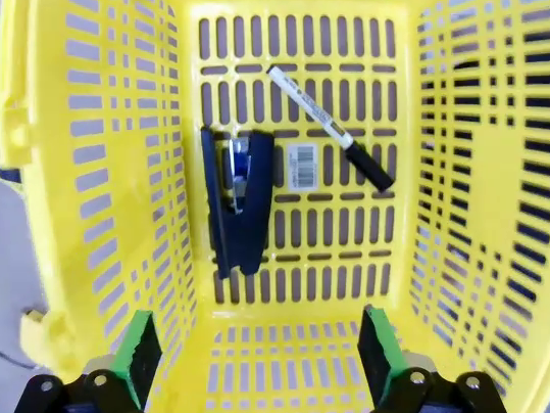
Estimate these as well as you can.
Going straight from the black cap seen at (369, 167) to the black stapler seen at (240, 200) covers 10.8 cm.
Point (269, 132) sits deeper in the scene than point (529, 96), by 12.6 cm.
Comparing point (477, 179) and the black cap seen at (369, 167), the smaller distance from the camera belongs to point (477, 179).
